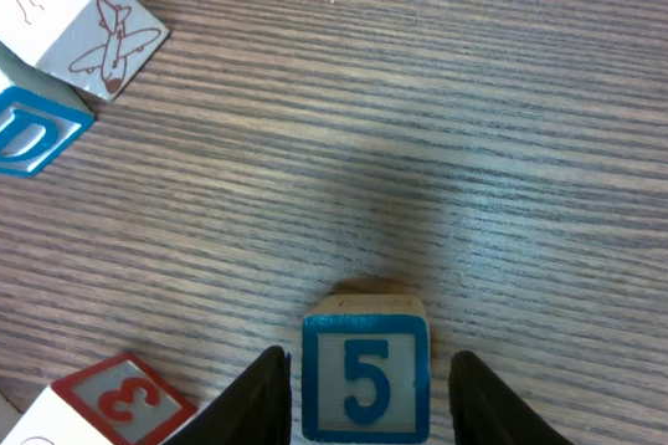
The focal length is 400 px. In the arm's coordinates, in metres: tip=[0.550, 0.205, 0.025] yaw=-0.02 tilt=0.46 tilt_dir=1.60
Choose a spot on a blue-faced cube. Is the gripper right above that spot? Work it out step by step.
Blue-faced cube: pixel (365, 374)
Spot straight below the gripper: (379, 370)
Error right in the picture: about -0.003 m
Error up in the picture: about 0.001 m
Picture right, in the arm's axes = (cos(yaw), sin(yaw)) = (cos(-0.02), sin(-0.02)) = (1.000, -0.020)
Picture up, in the arm's axes = (-sin(yaw), cos(yaw)) = (0.020, 1.000)
Move = error right * picture right + error up * picture up = -0.003 * (1.000, -0.020) + 0.001 * (0.020, 1.000) = (-0.003, 0.001) m
Goal = tip + move = (0.550, 0.205) + (-0.003, 0.001) = (0.547, 0.206) m
Distance to move = sqrt((-0.003)^2 + 0.001^2) = 0.003 m
Lined up (within 0.02 m)? 0.003 < 0.02, so yes
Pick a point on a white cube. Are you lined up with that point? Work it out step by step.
White cube: pixel (87, 39)
Spot straight below the gripper: (379, 370)
Error right in the picture: about -0.080 m
Error up in the picture: about 0.083 m
Picture right, in the arm's axes = (cos(yaw), sin(yaw)) = (cos(-0.02), sin(-0.02)) = (1.000, -0.020)
Picture up, in the arm's axes = (-sin(yaw), cos(yaw)) = (0.020, 1.000)
Move = error right * picture right + error up * picture up = -0.080 * (1.000, -0.020) + 0.083 * (0.020, 1.000) = (-0.078, 0.085) m
Goal = tip + move = (0.550, 0.205) + (-0.078, 0.085) = (0.472, 0.290) m
Distance to move = sqrt((-0.078)^2 + 0.085^2) = 0.115 m
Lined up (within 0.02 m)? 0.115 >= 0.02, so no
